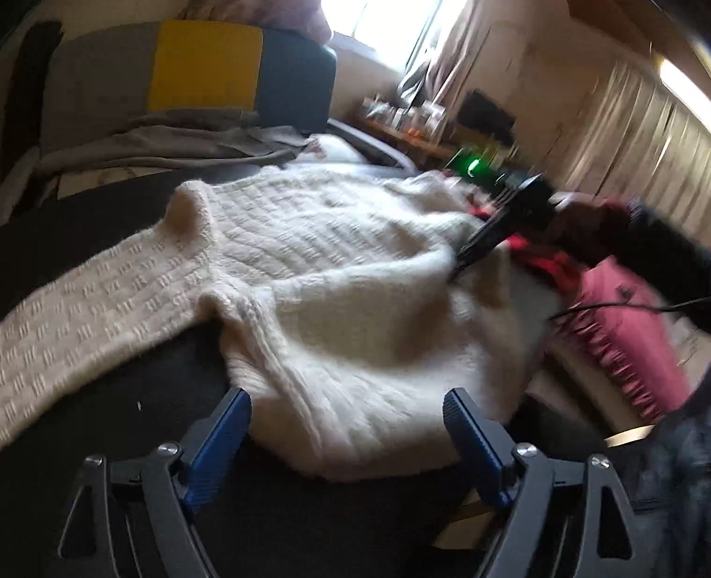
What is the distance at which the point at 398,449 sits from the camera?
160mm

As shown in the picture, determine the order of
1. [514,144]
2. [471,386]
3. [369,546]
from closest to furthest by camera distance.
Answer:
[369,546]
[471,386]
[514,144]

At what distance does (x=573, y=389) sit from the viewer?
1.110 meters

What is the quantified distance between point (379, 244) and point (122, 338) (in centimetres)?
27.1

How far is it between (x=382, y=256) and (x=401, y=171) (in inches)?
21.78

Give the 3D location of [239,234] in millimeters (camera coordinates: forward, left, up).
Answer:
(271, 116, 56)

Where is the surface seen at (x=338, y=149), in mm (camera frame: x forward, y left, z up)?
(991, 60, 526)

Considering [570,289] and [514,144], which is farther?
[514,144]

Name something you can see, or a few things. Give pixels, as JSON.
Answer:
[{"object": "dark sleeve", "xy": [657, 245]}, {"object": "white knitted sweater", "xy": [305, 273]}, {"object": "pink ruffled cloth", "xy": [627, 335]}]

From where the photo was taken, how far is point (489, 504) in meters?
0.061

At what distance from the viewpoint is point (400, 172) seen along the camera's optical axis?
2.481 ft

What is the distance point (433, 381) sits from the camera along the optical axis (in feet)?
0.713

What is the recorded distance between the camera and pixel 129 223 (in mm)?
262

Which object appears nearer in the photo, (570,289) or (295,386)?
(295,386)

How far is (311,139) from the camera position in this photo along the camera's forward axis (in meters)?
0.939

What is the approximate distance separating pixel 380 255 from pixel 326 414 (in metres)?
0.200

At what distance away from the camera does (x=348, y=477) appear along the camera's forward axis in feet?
0.509

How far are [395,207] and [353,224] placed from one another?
0.495 feet
